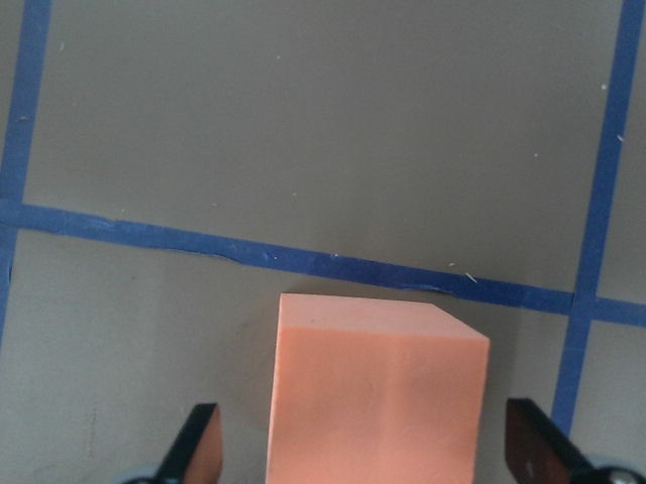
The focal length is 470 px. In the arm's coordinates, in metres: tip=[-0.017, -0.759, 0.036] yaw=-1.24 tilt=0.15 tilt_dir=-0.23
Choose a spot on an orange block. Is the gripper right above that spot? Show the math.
Orange block: at (380, 378)
Going straight down, the gripper lands at: (359, 412)
Offset right in the picture ≈ 0.001 m
Offset up in the picture ≈ 0.020 m
Picture right, in the arm's axes = (cos(yaw), sin(yaw)) = (cos(-1.24), sin(-1.24)) = (0.325, -0.946)
Picture up, in the arm's axes = (-sin(yaw), cos(yaw)) = (0.946, 0.325)
Move = offset right * picture right + offset up * picture up = 0.001 * (0.325, -0.946) + 0.020 * (0.946, 0.325) = (0.019, 0.006) m
Goal = tip + move = (-0.017, -0.759) + (0.019, 0.006) = (0.002, -0.753) m
Length of the move = sqrt(0.019^2 + 0.006^2) = 0.01992 m
Lined up (within 0.02 m)? 0.01992 < 0.02, so yes
